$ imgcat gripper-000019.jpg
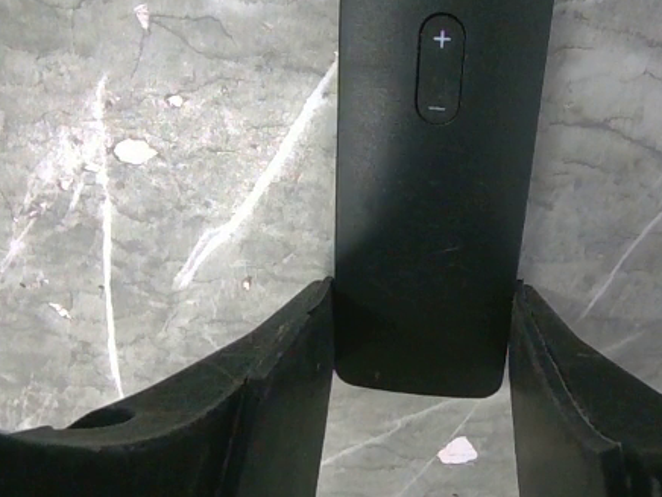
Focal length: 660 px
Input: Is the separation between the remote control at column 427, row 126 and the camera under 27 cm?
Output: yes
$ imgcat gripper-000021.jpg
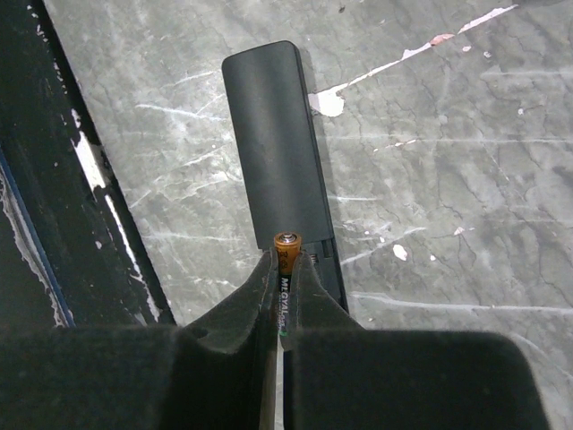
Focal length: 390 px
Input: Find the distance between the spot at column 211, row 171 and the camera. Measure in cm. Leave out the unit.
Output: 21.0
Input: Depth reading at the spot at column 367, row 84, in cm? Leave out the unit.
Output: 18.1
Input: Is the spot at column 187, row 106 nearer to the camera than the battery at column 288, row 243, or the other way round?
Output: battery at column 288, row 243
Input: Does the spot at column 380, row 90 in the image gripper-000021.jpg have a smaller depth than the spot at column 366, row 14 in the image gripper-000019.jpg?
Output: no
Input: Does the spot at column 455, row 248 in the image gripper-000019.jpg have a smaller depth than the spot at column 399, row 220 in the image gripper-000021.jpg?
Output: yes
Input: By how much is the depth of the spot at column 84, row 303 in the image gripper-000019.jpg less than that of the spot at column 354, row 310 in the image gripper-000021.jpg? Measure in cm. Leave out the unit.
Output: 2.9
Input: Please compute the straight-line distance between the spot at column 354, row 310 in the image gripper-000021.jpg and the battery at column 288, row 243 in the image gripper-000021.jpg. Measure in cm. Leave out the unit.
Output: 7.8
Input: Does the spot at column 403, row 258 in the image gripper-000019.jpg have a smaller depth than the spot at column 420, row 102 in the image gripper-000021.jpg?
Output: yes
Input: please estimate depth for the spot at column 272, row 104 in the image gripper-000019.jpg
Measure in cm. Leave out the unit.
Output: 13.9
